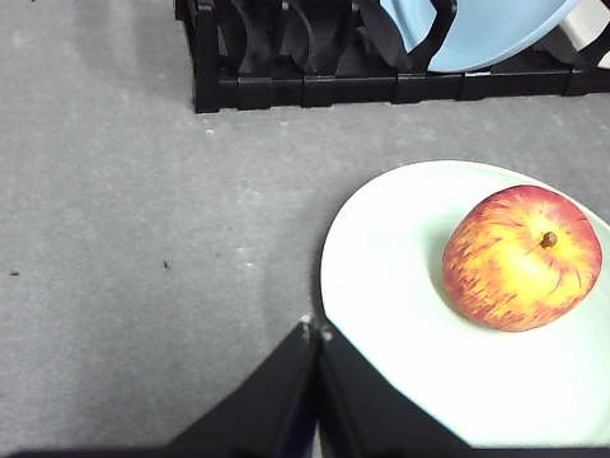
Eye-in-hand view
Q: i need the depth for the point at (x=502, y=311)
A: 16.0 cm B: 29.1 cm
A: B: 29.1 cm
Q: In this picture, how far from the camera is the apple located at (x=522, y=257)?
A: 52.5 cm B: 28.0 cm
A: B: 28.0 cm
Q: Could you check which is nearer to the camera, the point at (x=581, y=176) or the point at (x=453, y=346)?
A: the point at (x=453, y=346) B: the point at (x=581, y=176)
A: A: the point at (x=453, y=346)
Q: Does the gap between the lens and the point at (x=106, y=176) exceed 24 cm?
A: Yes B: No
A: A: Yes
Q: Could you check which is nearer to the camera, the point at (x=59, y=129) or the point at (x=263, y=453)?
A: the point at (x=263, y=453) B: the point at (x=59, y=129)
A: A: the point at (x=263, y=453)
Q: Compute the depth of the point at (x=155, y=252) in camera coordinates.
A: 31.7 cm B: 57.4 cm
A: A: 31.7 cm
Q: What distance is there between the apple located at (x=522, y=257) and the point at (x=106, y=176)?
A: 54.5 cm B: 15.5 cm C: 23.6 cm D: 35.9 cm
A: C: 23.6 cm
